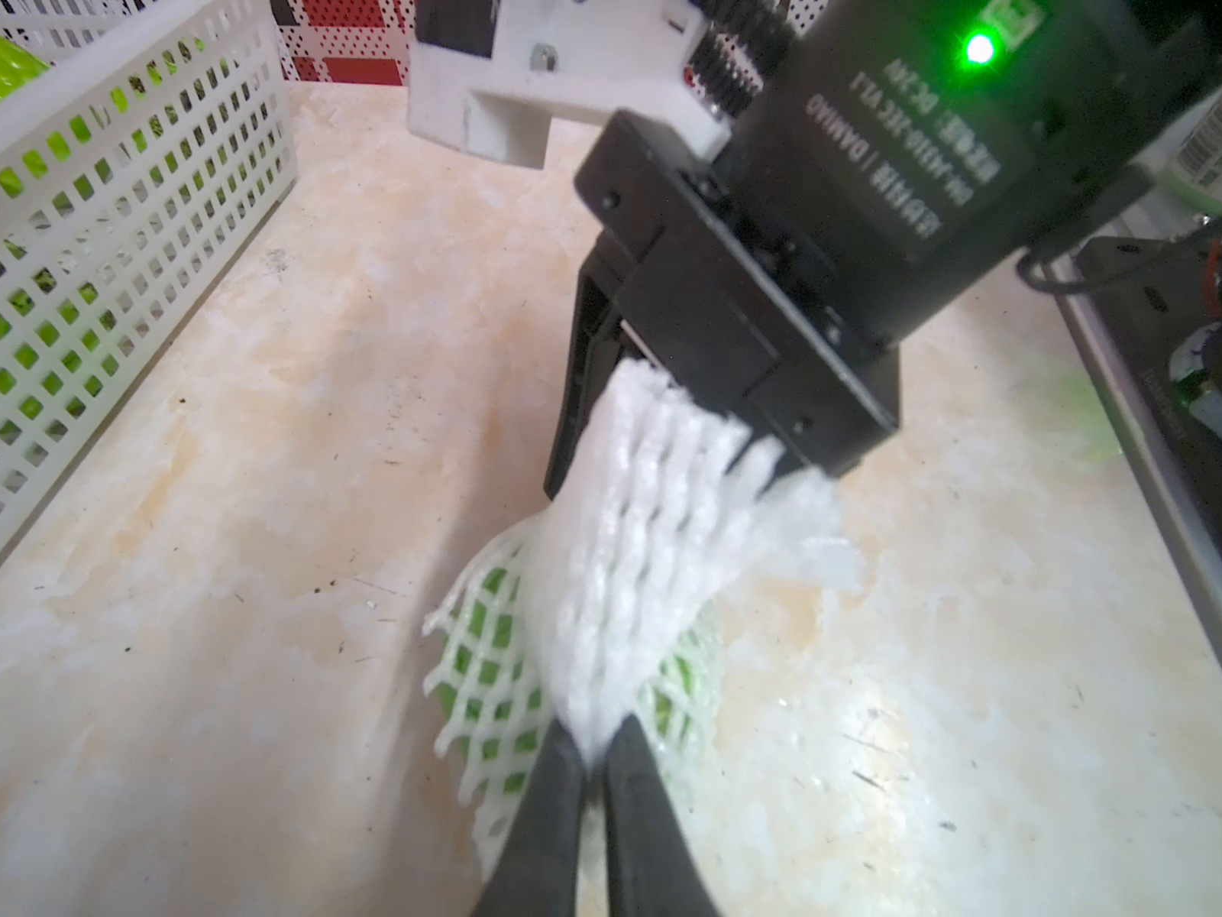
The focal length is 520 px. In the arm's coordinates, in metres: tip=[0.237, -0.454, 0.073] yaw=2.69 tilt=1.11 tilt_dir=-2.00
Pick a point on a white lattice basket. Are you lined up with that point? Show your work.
White lattice basket: at (40, 243)
Where the gripper would land if it went straight down: (591, 744)
Offset right in the picture ≈ -0.184 m
Offset up in the picture ≈ 0.140 m
Picture right, in the arm's axes = (cos(yaw), sin(yaw)) = (cos(2.69), sin(2.69)) = (-0.900, 0.436)
Picture up, in the arm's axes = (-sin(yaw), cos(yaw)) = (-0.436, -0.900)
Move = offset right × picture right + offset up × picture up = -0.184 × (-0.900, 0.436) + 0.140 × (-0.436, -0.900) = (0.105, -0.206) m
Goal = tip + move = (0.237, -0.454) + (0.105, -0.206) = (0.342, -0.660) m
Distance to move = √(0.105² + (-0.206)²) = 0.231 m
Lined up (within 0.02 m)? 0.231 ≥ 0.02, so no
